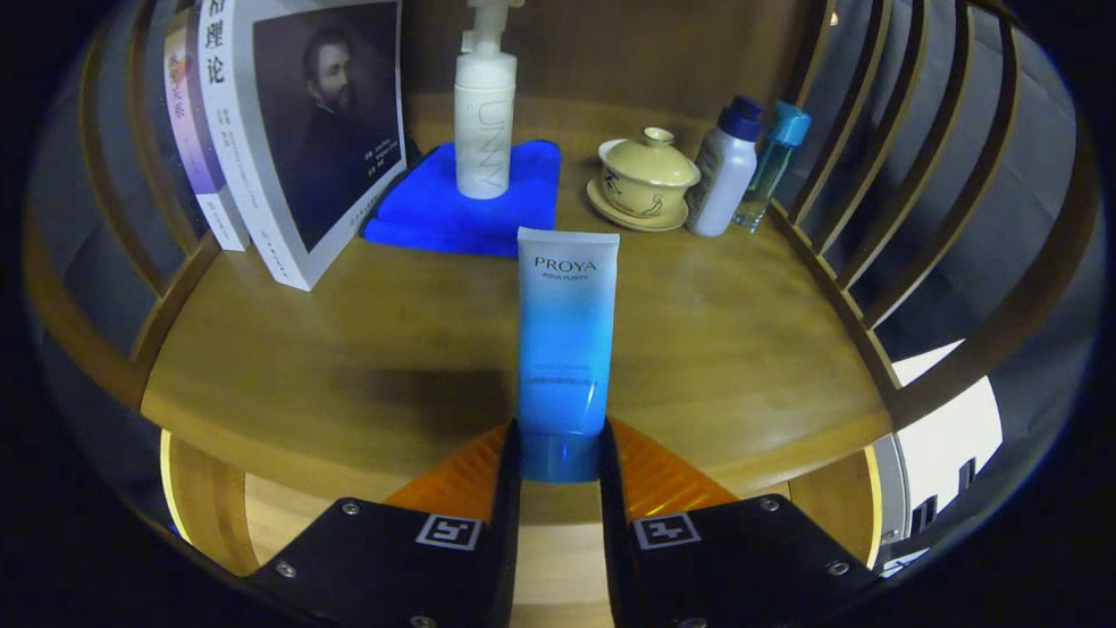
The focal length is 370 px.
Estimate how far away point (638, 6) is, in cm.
24.8
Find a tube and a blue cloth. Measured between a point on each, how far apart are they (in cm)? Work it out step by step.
Tube: pixel (565, 260), depth ≈ 12.0 cm
Blue cloth: pixel (429, 217), depth ≈ 25.2 cm
Gap across the image ≈ 10.1 cm
Depth gap = 25.2 − 12.0 = 13.2 cm
Distance = √(gap across the image² + depth gap²) = √(10.1² + 13.2²) = 16.6 cm
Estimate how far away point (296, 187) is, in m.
0.17
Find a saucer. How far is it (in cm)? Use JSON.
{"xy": [656, 223], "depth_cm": 28.9}
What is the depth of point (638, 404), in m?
0.18
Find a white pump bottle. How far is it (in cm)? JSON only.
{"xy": [485, 84], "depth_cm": 21.3}
